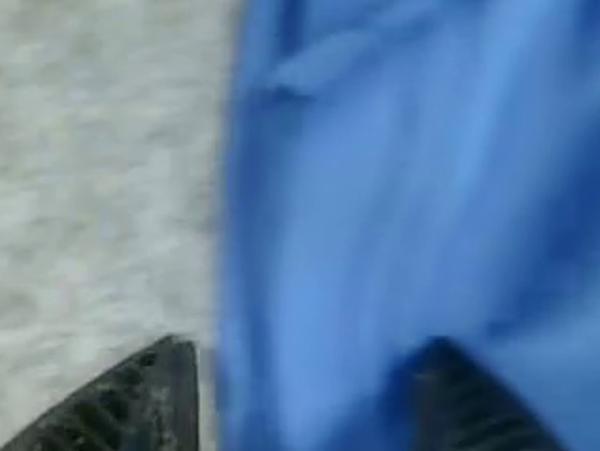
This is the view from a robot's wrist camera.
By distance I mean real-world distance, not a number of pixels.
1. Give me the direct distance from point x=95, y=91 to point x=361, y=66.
Best guess: 32 mm.
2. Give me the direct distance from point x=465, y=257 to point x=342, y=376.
Best guess: 23 mm.
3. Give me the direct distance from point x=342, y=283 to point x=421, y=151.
Best guess: 20 mm.
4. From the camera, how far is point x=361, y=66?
Approximately 101 mm.
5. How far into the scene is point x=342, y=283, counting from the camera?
That's 112 mm.
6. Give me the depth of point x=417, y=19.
It's 100 mm away.
